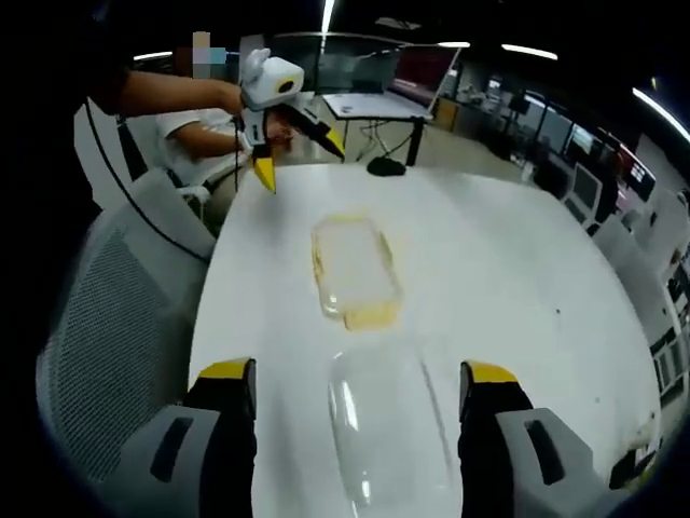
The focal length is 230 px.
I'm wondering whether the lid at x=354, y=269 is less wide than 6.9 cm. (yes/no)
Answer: no
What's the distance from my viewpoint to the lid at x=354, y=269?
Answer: The depth is 31.9 cm.
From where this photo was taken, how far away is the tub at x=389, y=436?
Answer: About 17.9 cm.
